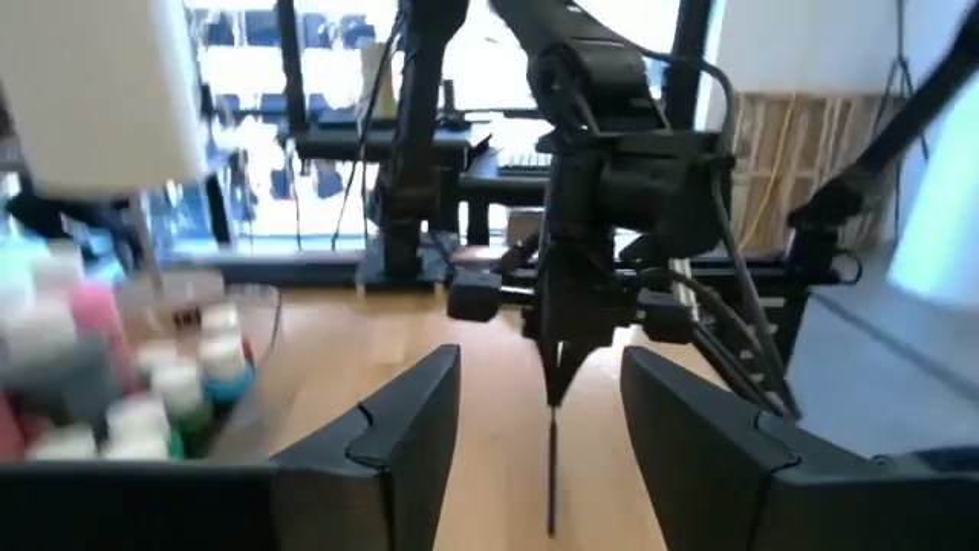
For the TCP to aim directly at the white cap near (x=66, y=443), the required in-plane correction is 9.2 in left and 4.4 in down.
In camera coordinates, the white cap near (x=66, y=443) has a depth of 10.1 in.
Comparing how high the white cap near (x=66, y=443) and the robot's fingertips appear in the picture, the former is lower.
